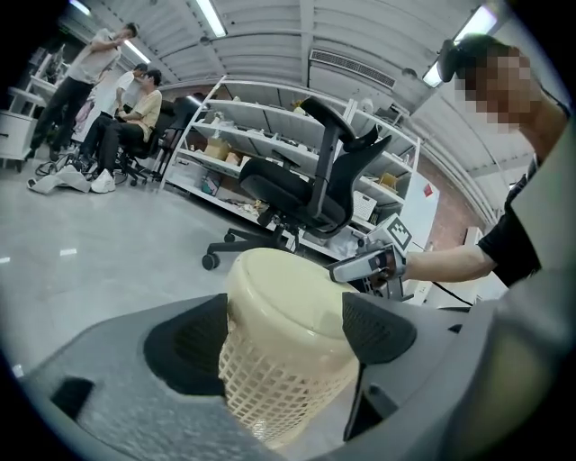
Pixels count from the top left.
How much extra distance from the camera does the point at (x=191, y=186) have compared with the point at (x=213, y=293) (m)?
Answer: 1.08
How much extra distance from the camera does the point at (x=238, y=112) have compared with the point at (x=373, y=184) (m)?
Answer: 0.29
How much extra distance from the camera does the point at (x=247, y=213) have compared with the point at (x=322, y=219) (m)?
Answer: 0.86
What's the camera's distance to the point at (x=362, y=116) (m)?
Answer: 1.28
how far is it the point at (x=373, y=184) to the point at (x=238, y=112)
Give it in m.
Answer: 2.03
